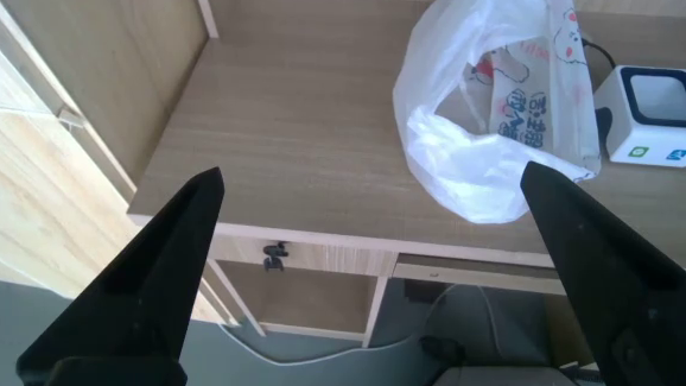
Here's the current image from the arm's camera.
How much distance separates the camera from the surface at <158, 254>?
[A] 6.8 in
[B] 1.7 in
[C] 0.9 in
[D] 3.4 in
[D]
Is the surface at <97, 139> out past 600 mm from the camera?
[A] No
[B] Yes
[A]
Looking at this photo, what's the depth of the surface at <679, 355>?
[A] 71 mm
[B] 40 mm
[A]
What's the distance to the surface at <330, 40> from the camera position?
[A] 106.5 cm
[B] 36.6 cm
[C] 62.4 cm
[C]
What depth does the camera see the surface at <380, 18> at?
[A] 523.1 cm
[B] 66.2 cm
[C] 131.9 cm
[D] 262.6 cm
[B]
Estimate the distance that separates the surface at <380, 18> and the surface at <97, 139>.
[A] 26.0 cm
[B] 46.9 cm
[B]
